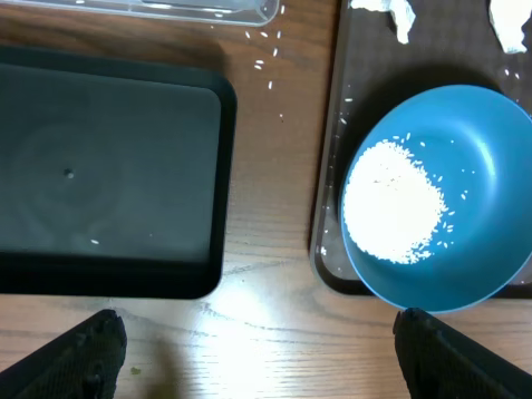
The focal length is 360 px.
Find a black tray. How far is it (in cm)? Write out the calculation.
Position in the image: (67, 146)
Opposite edges: (60, 293), (67, 55)
Apparent span = √((67 - 60)² + (293 - 55)²) = 238 px
Real span ≈ 18.8 cm
Distance from the camera = focal length × real span / apparent span = 360 × 18.8 / 238 = 28.4 cm
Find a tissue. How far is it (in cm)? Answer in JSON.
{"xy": [404, 16], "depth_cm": 31.8}
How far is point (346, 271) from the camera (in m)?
0.359
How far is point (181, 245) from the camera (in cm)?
32.8
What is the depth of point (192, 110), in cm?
30.7
